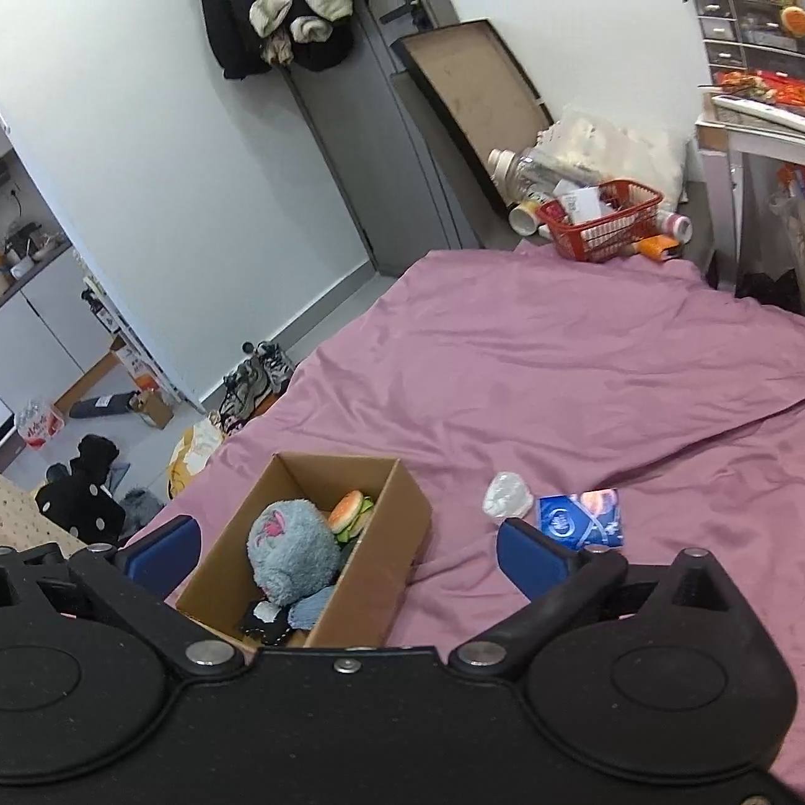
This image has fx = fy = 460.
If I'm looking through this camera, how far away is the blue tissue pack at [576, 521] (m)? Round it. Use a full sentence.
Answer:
From the lens, the blue tissue pack at [576, 521] is about 0.33 metres away.
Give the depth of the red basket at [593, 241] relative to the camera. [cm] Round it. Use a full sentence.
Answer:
The distance from the camera to the red basket at [593, 241] is 60 centimetres.
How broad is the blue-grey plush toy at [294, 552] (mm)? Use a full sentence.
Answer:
For the blue-grey plush toy at [294, 552], the width is 80 millimetres.
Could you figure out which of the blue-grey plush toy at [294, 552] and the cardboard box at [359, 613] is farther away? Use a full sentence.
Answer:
Between the cardboard box at [359, 613] and the blue-grey plush toy at [294, 552], the one that lies farther from the camera is the blue-grey plush toy.
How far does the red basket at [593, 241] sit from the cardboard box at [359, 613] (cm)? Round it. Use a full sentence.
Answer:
The 3D distance between the cardboard box at [359, 613] and the red basket at [593, 241] comes to 61 centimetres.
